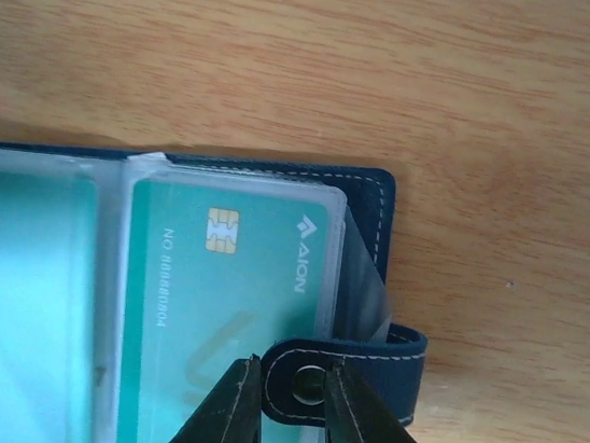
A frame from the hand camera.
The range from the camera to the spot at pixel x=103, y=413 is 12 centimetres.
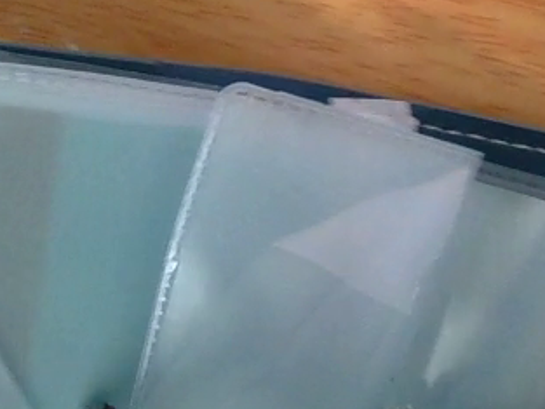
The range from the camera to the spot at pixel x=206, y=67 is 11 centimetres.
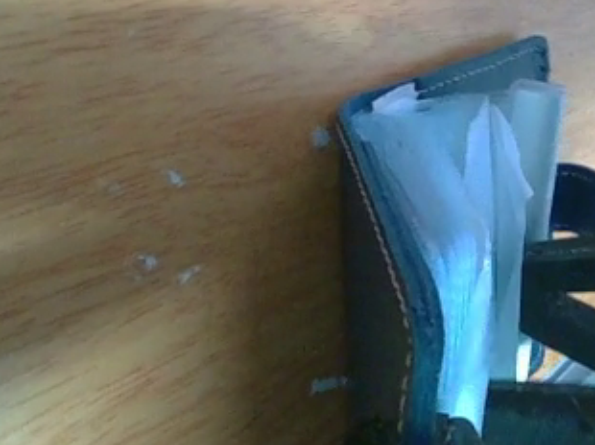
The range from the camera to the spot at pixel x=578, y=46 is 22 centimetres.
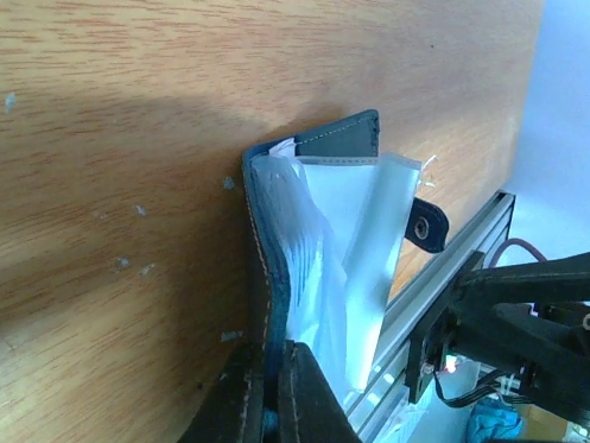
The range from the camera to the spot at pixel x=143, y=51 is 10 centimetres.
